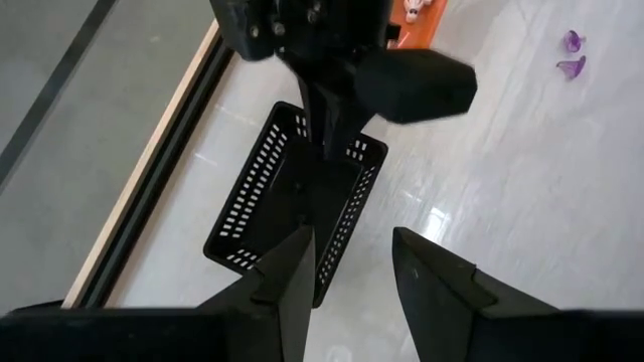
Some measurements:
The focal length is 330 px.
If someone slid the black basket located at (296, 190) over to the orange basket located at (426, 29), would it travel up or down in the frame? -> up
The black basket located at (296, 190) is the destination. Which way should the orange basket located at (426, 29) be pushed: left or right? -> left
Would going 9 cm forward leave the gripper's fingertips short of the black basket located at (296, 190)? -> yes
